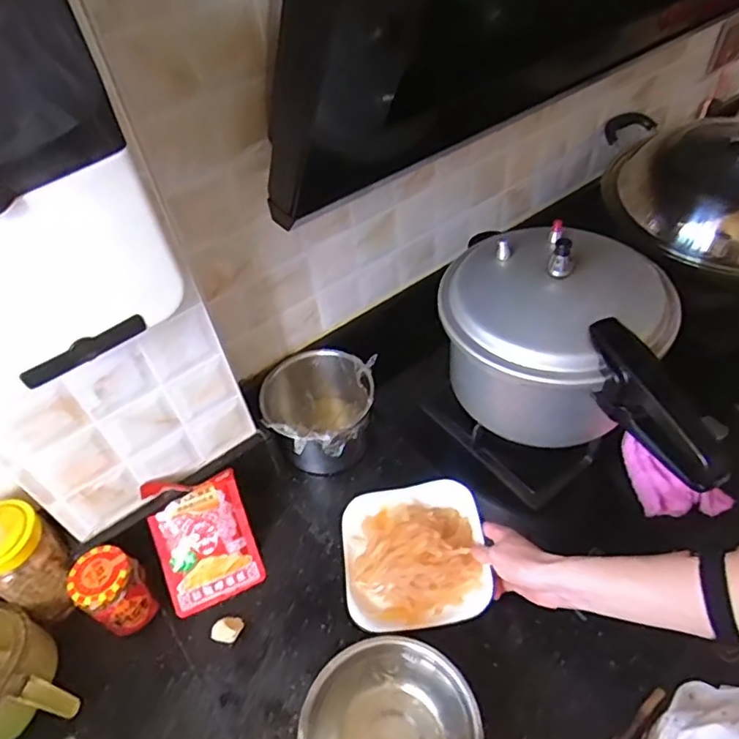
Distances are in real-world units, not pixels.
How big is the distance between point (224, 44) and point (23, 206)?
0.28m

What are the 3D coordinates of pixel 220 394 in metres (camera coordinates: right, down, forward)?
(-0.177, 0.030, 0.688)

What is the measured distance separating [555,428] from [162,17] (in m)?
0.59

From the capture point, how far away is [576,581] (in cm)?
56.4

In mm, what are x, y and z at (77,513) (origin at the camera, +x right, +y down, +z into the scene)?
(-327, 161, 651)

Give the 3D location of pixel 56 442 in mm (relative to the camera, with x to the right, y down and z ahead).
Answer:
(-318, 74, 589)

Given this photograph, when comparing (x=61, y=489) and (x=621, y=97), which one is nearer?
(x=61, y=489)

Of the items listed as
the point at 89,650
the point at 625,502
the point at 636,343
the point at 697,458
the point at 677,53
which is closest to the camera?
the point at 697,458

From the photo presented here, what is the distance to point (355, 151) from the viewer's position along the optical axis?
0.75 m

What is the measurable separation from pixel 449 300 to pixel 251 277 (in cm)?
25.2

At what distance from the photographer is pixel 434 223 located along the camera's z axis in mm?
896

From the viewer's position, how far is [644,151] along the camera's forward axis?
0.85m

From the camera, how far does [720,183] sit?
0.85m

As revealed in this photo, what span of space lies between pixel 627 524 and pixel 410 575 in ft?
1.26

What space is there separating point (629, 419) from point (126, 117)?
0.57 m

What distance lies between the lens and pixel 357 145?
2.432 ft

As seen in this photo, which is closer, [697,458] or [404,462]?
[697,458]

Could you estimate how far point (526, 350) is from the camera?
61.8 cm

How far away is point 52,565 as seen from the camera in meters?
0.66

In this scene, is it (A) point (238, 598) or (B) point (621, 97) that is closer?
(A) point (238, 598)

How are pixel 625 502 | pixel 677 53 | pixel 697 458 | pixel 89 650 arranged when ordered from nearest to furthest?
pixel 697 458
pixel 89 650
pixel 625 502
pixel 677 53

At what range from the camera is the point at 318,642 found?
67.2 cm

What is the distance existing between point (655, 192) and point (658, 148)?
0.212ft
